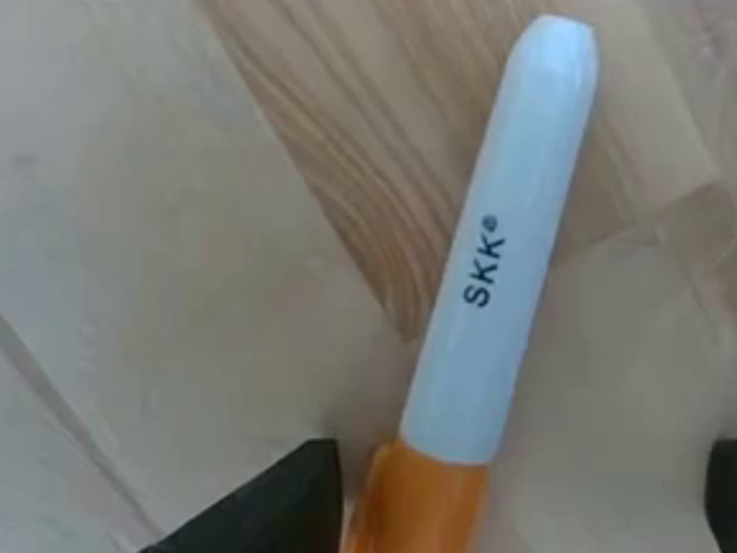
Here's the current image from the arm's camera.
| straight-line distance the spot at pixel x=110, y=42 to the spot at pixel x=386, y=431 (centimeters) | 5.4 |
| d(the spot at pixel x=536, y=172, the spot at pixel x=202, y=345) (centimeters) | 4.4 |
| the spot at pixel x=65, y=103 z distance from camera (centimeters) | 9.6 |
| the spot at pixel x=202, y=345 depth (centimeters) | 10.1 |
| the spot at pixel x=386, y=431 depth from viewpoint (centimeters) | 10.0 |
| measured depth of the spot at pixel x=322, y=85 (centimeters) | 9.2 |
